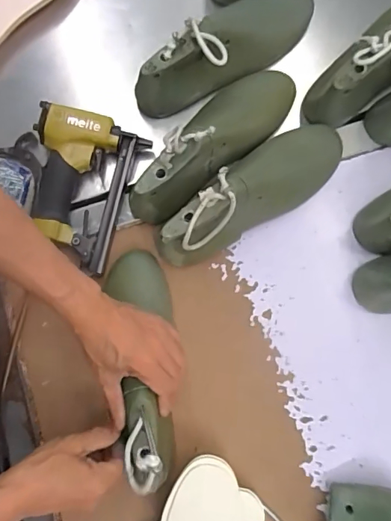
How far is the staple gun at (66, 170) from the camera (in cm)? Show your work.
Endpoints: (102, 115), (52, 242)
True size ~ 16.6 cm
Apparent size = sqrt((102 - 52)**2 + (242 - 115)**2) = 136 px
Focal length ~ 450 px
Distance from the camera = focal length * true size / apparent size = 450 * 16.6 / 136 = 54.9 cm
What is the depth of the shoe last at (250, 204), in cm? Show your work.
Endpoints: (158, 249), (340, 139)
True size ~ 24.3 cm
Apparent size = sqrt((340 - 158)**2 + (249 - 139)**2) = 213 px
Distance from the camera = focal length * true size / apparent size = 450 * 24.3 / 213 = 51.3 cm
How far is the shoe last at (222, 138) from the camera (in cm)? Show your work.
Endpoints: (130, 209), (290, 78)
True size ~ 23.3 cm
Apparent size = sqrt((290 - 130)**2 + (209 - 78)**2) = 207 px
Distance from the camera = focal length * true size / apparent size = 450 * 23.3 / 207 = 50.7 cm
